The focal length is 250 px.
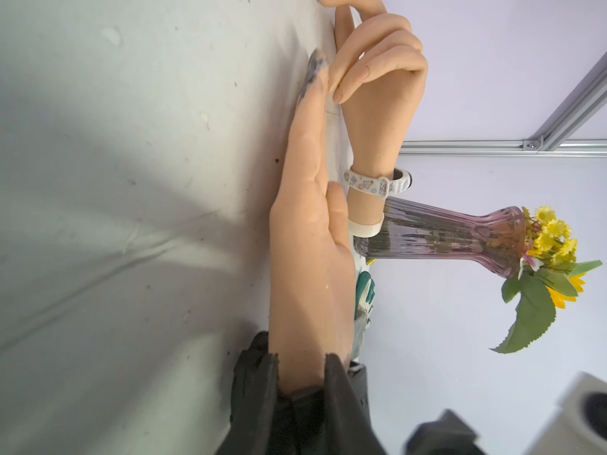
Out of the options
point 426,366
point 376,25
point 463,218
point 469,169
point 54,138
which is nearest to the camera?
point 54,138

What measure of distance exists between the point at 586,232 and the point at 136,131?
35.53 inches

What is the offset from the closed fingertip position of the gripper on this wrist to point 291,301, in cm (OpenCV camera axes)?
(-0.5, -2.0, 1.4)

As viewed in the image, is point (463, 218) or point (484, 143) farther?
point (484, 143)

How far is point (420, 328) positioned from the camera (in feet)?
2.268

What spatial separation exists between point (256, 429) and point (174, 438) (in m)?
0.060

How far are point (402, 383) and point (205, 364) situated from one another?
0.726 meters

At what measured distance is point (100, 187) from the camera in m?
0.063

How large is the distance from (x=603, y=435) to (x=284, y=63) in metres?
0.261

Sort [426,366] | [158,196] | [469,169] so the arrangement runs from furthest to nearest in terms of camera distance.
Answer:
[469,169]
[426,366]
[158,196]

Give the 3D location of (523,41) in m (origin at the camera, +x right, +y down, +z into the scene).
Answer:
(0.368, -0.291, 0.425)

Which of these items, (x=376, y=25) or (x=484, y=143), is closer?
(x=376, y=25)

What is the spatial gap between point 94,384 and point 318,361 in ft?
0.237

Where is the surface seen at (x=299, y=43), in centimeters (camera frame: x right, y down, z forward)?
(-0.3, -10.6, 15.5)

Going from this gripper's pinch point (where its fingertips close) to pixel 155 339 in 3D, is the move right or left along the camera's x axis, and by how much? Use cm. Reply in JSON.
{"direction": "left", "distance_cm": 4.9}

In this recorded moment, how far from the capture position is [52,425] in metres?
0.061

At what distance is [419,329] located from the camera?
2.269 feet

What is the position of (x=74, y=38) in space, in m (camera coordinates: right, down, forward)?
(-0.050, -0.039, 0.055)

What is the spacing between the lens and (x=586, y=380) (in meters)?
0.160

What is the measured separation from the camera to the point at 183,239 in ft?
0.297

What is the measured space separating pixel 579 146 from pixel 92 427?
952 millimetres

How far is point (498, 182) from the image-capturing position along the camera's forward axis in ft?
2.279

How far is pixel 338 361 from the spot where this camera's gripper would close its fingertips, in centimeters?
1.5

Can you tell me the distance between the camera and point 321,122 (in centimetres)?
13.5

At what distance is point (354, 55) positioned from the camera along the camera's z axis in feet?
0.607

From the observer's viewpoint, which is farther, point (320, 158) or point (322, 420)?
point (320, 158)

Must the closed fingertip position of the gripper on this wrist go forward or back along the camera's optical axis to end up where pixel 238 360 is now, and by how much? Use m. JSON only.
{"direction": "forward", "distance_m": 0.036}
